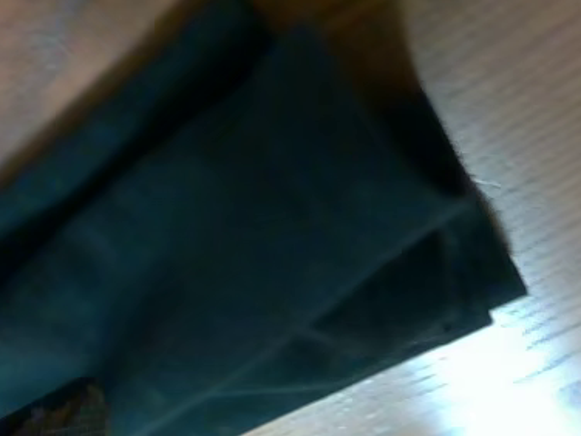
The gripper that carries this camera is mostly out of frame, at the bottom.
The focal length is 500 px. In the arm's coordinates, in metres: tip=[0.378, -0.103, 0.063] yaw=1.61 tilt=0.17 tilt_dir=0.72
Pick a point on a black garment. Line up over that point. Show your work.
Black garment: at (237, 249)
Going straight down, the gripper lands at: (323, 216)
Gap right in the picture ≈ -0.025 m
Gap up in the picture ≈ 0.000 m
Picture right, in the arm's axes = (cos(yaw), sin(yaw)) = (cos(1.61), sin(1.61)) = (-0.039, 0.999)
Picture up, in the arm's axes = (-sin(yaw), cos(yaw)) = (-0.999, -0.039)
Move = gap right × picture right + gap up × picture up = -0.025 × (-0.039, 0.999) + 0.000 × (-0.999, -0.039) = (0.001, -0.025) m
Target = tip + move = (0.378, -0.103) + (0.001, -0.025) = (0.379, -0.128) m
Length of the move = √(0.001² + (-0.025)²) = 0.025 m
Lined up already (within 0.02 m)? 0.025 ≥ 0.02, so no
